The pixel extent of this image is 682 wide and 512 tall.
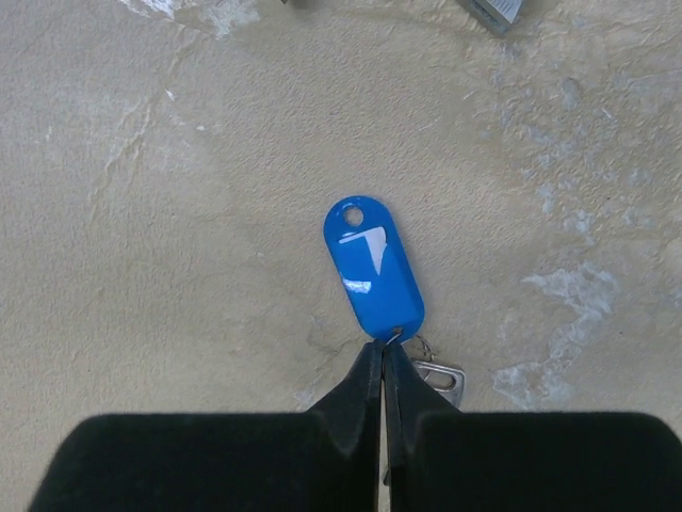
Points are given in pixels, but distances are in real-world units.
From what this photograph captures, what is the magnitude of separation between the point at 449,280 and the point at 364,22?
0.081m

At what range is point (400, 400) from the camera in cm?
9.2

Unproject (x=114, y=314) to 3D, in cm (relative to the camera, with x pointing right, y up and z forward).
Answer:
(-7.2, -1.9, 15.6)

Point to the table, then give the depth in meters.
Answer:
(120, 149), 0.143 meters

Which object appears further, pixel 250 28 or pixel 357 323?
pixel 357 323

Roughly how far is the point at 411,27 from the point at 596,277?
9.8 cm

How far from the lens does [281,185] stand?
0.143 meters

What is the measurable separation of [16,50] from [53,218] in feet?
0.153

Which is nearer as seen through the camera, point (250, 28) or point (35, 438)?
point (250, 28)

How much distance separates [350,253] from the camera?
143 millimetres

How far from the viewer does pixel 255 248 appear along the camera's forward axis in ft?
0.487

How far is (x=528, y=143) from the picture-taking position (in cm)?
13.7

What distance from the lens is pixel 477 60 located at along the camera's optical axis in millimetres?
132

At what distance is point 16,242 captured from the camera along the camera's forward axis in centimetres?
15.1

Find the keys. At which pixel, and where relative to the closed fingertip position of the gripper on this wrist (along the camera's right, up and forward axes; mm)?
(375, 261), offset (-3, 26, -5)

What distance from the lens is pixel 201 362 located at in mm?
159

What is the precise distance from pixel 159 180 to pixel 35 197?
0.037 meters

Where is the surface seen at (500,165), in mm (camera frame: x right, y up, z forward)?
(49, 28, 139)
